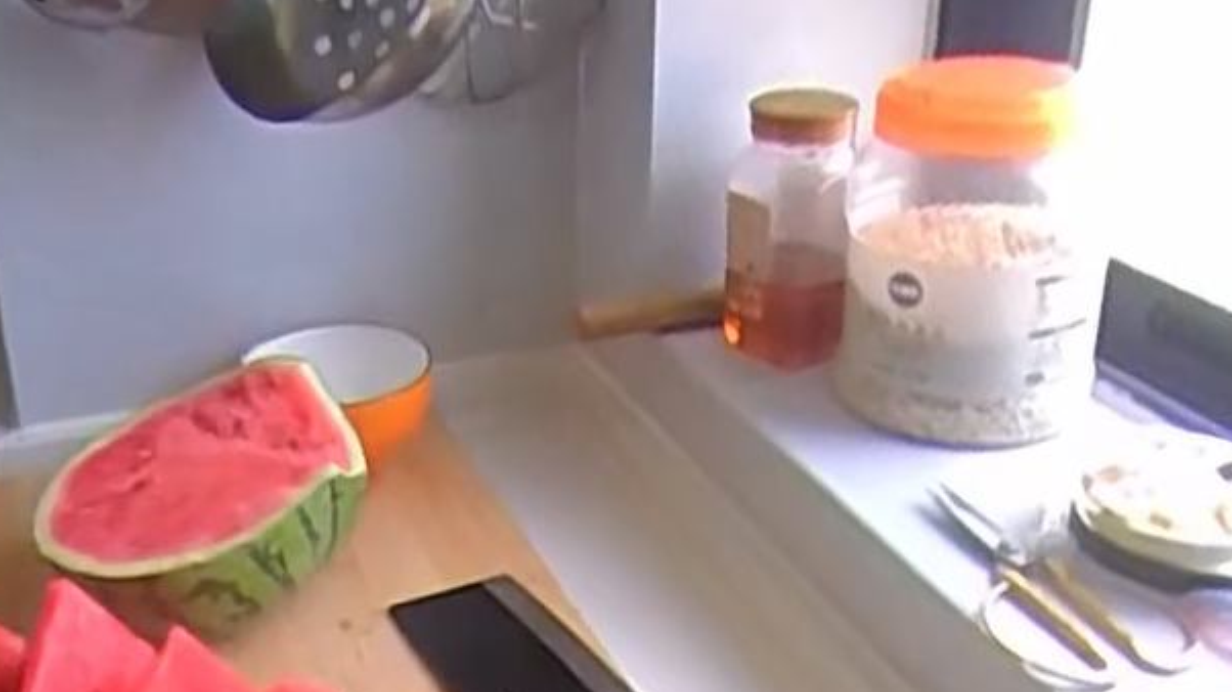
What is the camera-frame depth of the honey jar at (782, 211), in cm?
88.6
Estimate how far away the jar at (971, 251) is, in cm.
80.0
